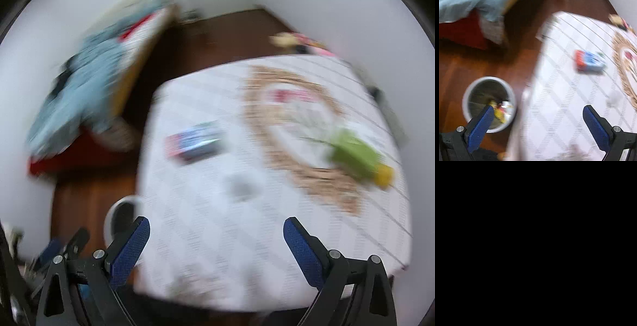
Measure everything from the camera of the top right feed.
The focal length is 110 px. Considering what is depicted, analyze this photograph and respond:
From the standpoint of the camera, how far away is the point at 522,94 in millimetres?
710

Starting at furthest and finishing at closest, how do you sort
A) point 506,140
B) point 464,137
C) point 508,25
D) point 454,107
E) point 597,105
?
point 508,25
point 454,107
point 506,140
point 597,105
point 464,137

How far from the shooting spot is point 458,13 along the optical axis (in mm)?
455

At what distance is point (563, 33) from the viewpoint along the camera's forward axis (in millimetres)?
344

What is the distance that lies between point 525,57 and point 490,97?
1.366 ft

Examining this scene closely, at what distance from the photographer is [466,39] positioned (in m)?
0.70

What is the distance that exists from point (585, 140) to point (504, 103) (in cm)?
46.0

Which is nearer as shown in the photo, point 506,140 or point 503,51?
point 506,140

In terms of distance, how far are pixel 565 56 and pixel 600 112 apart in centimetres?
18.2

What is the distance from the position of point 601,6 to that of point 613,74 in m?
1.65

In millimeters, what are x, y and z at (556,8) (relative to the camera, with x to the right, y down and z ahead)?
(225, -881, 1122)

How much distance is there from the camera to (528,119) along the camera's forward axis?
238mm

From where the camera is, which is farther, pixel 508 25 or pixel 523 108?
pixel 508 25

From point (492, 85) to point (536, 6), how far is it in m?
1.16

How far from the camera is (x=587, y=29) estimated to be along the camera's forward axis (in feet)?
1.17

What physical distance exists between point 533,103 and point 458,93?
784 mm

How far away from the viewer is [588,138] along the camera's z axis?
0.21 meters

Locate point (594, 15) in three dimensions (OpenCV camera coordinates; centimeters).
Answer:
(71.4, -80.3, 107.3)

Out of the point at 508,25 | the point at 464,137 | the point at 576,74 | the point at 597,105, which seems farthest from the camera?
the point at 508,25

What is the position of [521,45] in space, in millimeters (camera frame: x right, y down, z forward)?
(-141, -287, 875)

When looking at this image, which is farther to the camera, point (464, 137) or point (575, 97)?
point (575, 97)

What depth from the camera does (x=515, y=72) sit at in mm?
775

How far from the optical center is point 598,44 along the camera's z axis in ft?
1.06
